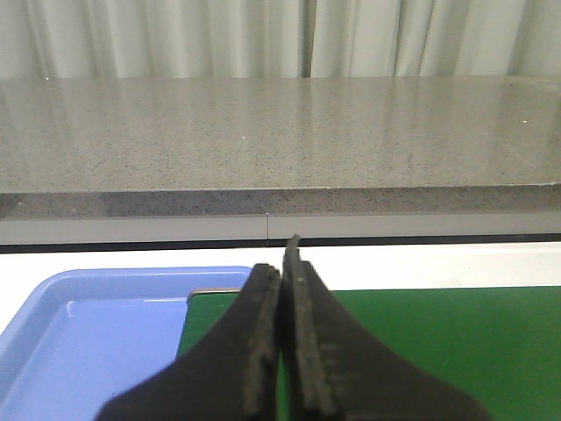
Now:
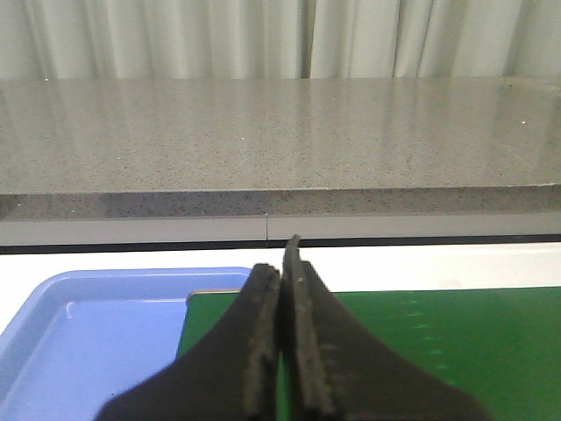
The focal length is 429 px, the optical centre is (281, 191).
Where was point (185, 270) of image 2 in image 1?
[185, 269]
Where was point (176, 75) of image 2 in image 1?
[177, 74]
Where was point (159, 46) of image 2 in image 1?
[160, 45]
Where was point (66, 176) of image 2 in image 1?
[66, 175]
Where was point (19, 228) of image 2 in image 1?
[20, 227]
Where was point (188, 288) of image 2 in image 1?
[188, 288]
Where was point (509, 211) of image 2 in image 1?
[510, 211]
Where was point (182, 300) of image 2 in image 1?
[183, 299]
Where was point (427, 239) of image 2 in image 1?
[428, 239]
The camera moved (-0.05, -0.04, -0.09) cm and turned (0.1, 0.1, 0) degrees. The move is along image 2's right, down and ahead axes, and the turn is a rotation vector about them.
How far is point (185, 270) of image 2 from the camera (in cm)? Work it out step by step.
In image 1: (185, 269)
Lens distortion: small
With the camera's turn undone = (185, 269) rotated by (-0.1, -0.1, 0) degrees = (184, 270)
Shift in x = 184 - 185 = -1 px, too small to triangulate
Depth: about 51.4 cm
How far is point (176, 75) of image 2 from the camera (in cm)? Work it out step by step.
In image 1: (177, 74)
Lens distortion: small
With the camera's turn undone = (177, 74) rotated by (-0.1, -0.1, 0) degrees = (176, 75)
Shift in x = 176 - 176 = 0 px, too small to triangulate
Depth: about 110.0 cm
